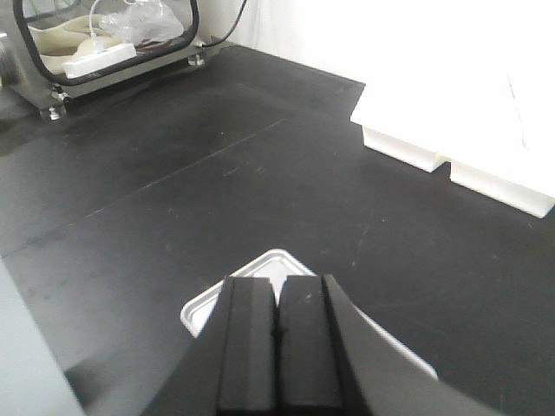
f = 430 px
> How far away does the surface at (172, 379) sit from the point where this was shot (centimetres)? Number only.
7.5
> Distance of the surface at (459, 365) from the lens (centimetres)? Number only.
41.1
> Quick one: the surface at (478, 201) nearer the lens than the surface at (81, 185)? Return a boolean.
true
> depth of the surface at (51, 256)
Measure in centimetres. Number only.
57.4
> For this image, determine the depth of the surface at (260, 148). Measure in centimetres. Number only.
76.3
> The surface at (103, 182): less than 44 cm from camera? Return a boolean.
false
